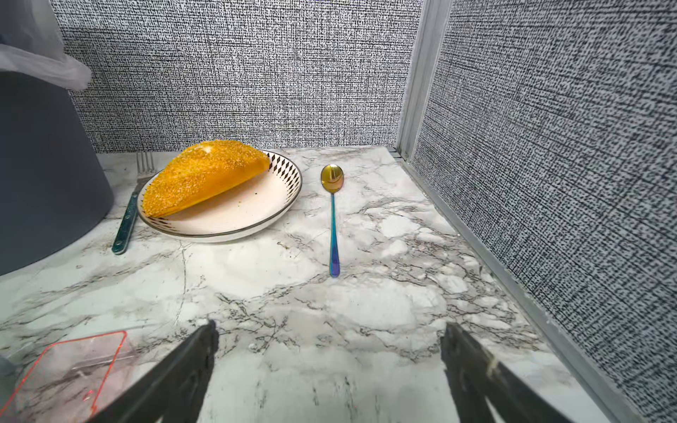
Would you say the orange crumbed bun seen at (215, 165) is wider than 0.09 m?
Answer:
no
